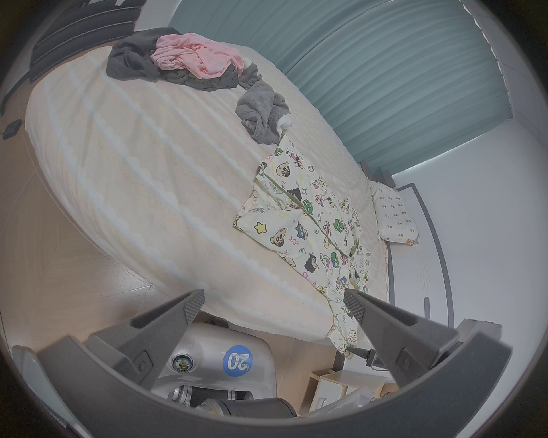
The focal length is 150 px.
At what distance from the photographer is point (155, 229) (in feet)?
0.572

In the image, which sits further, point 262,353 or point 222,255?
point 262,353

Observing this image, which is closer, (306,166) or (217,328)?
(217,328)

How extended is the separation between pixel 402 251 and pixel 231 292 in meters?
1.389

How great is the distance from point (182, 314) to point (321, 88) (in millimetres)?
1754

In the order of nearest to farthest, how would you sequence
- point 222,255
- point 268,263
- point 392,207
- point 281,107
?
1. point 222,255
2. point 268,263
3. point 281,107
4. point 392,207

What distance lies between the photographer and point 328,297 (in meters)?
0.349

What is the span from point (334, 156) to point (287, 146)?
0.535 metres

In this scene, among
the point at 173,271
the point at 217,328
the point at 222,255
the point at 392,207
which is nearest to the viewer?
the point at 173,271

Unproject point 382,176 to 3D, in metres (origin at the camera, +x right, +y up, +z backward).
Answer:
(1.322, 0.509, -1.494)

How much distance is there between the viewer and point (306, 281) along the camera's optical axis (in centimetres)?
32.2

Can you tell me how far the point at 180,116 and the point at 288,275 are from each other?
409 millimetres

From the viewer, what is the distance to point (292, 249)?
1.057 ft

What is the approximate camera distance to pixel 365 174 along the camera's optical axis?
1.466 m

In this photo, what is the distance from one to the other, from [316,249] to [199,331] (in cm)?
38.2

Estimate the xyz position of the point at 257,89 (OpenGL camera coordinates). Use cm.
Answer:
(-4.7, 39.6, -36.4)

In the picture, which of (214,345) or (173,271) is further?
(214,345)

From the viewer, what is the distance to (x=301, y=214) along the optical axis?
34.2cm

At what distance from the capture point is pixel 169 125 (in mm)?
220

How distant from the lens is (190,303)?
0.074 metres

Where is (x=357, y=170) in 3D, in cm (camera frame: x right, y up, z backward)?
(74.5, 42.6, -116.5)

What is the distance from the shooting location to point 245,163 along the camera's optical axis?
1.066 ft

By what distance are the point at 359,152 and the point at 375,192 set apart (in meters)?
0.654
